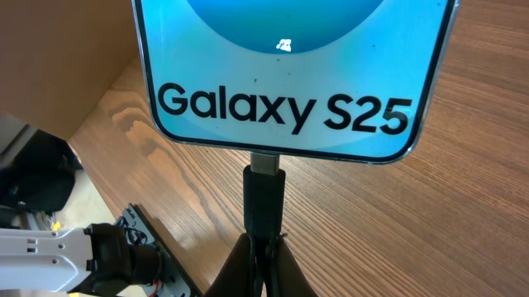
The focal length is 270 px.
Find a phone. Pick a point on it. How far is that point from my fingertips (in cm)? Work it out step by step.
Where the fingertips would meet: pixel (261, 246), depth ≈ 9.5 cm
Phone: pixel (298, 77), depth ≈ 6.5 cm
Forward = object depth - fingertip depth = 6.5 - 9.5 = -3.0 cm
Right of the fingertips ≈ 0.9 cm
Down from the fingertips ≈ -5.2 cm
Distance = sqrt(forward^2 + right^2 + down^2) = sqrt((-3.0)^2 + 0.9^2 + (-5.2)^2) = 6.1 cm
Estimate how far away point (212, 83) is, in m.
0.07
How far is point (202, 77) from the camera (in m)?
0.07
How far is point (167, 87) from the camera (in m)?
0.07
